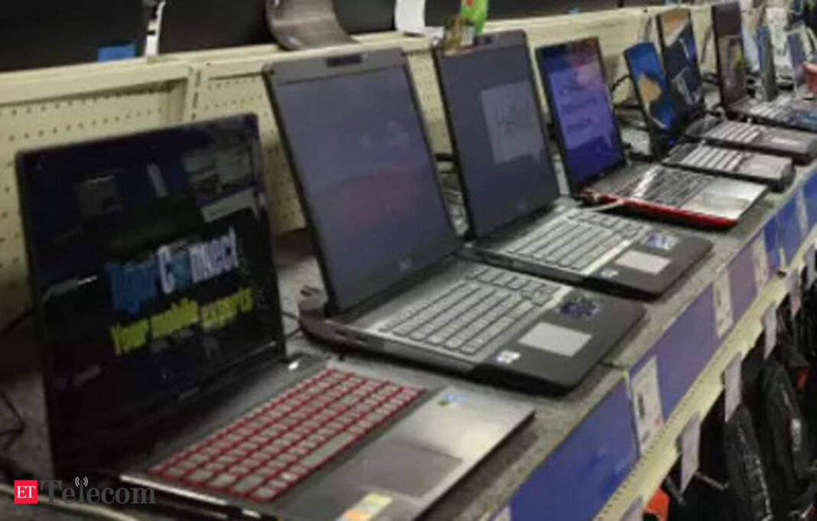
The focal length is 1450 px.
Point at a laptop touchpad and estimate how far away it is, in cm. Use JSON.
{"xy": [408, 463], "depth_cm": 112.6}
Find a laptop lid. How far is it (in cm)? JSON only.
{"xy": [144, 279], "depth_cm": 117.2}
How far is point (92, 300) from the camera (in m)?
1.12
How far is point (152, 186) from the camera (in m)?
1.19
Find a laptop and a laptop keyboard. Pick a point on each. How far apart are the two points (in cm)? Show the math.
Laptop: at (418, 242), depth: about 154.4 cm
Laptop keyboard: at (288, 435), depth: about 116.2 cm
Gap in the image plane: about 19.2 cm
Depth gap = 154.4 - 116.2 = 38.2 cm
Straight-line distance = sqrt(gap in the image plane^2 + depth gap^2) = sqrt(19.2^2 + 38.2^2) = 42.8 cm
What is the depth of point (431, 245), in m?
1.57
